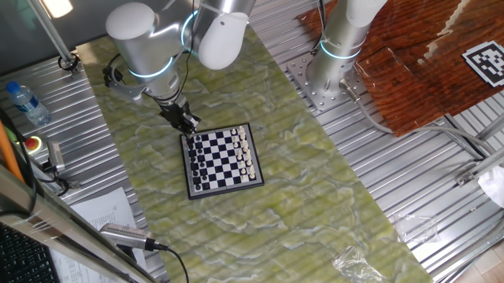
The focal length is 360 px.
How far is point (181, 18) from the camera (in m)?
0.71
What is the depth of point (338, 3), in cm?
95.6
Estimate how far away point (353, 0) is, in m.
0.88
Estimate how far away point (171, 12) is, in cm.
70.7
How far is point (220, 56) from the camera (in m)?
0.71
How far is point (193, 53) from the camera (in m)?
0.73
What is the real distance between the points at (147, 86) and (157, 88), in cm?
2.1
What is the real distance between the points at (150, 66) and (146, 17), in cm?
11.0
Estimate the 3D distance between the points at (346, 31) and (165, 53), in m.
0.51
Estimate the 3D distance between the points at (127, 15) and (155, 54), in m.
0.10
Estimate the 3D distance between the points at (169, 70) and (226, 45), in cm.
17.2
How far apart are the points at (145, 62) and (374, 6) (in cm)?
58.3
